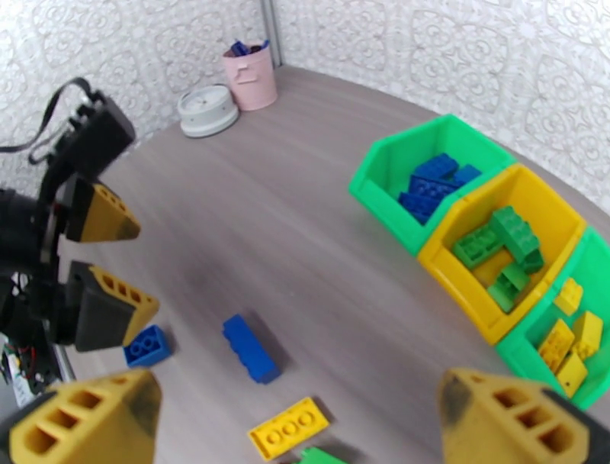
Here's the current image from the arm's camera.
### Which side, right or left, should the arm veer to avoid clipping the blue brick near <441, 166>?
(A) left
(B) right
A

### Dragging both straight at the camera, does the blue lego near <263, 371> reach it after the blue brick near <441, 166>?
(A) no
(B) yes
A

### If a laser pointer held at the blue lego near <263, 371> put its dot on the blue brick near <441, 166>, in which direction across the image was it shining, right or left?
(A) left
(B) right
B

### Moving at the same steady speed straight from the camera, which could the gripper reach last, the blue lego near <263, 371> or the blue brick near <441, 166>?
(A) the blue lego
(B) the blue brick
B

